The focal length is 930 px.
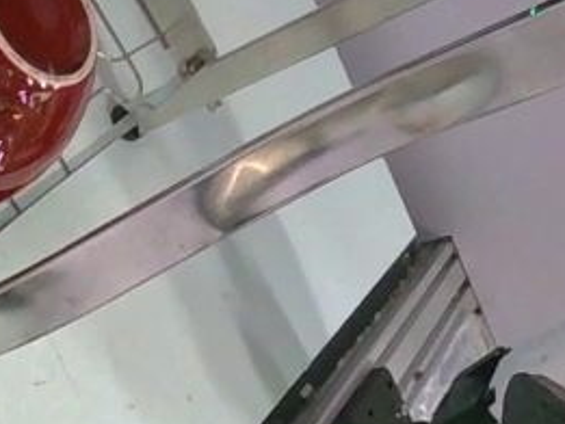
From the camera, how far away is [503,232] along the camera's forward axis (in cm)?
86.8

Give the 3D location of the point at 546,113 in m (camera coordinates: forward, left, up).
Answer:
(0.809, -0.223, 0.082)

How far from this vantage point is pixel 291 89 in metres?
0.731

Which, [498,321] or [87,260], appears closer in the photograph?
[87,260]

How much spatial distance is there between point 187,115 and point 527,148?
0.352 meters

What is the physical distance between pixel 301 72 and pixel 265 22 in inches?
2.02

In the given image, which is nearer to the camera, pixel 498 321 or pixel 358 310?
pixel 358 310

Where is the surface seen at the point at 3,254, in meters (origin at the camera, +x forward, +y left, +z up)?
(0.458, 0.140, -0.021)

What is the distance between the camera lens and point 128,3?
0.549 m

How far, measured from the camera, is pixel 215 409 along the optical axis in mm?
558

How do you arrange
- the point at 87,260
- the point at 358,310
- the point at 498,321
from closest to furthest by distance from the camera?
the point at 87,260, the point at 358,310, the point at 498,321

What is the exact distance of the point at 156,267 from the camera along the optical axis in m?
0.271

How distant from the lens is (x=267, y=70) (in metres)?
0.515

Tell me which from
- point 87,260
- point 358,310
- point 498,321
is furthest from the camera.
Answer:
point 498,321

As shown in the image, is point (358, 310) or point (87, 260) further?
point (358, 310)

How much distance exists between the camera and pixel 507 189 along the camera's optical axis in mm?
851

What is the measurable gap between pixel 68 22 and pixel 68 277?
0.389 feet

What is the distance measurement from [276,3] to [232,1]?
6.1cm

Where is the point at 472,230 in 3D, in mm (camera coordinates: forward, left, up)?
(881, -177, -19)

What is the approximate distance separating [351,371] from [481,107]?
1.585 feet

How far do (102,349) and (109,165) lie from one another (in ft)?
0.360

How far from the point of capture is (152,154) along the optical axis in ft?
1.878

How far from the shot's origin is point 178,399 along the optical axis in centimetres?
53.3
